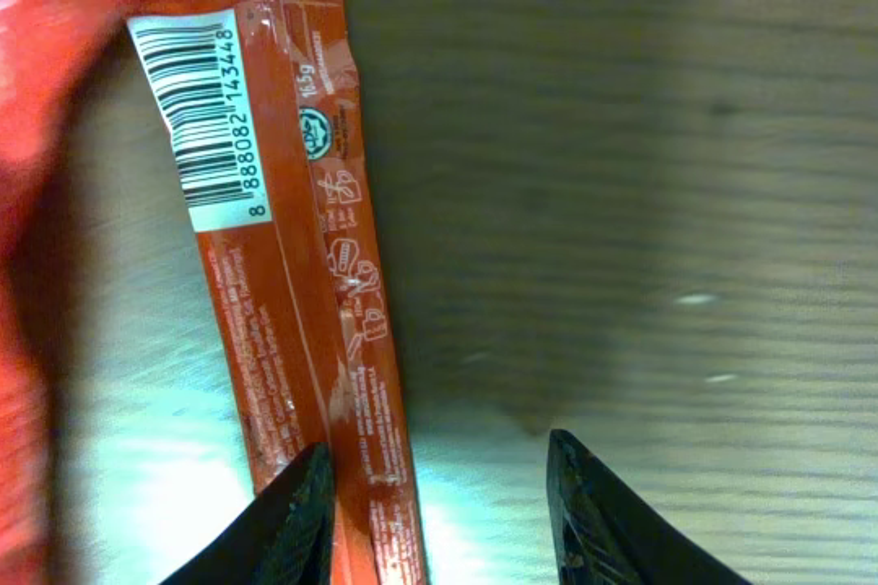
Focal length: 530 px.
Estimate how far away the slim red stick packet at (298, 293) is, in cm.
9.5
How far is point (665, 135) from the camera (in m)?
0.098
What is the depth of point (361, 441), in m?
0.102
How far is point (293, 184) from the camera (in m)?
0.092
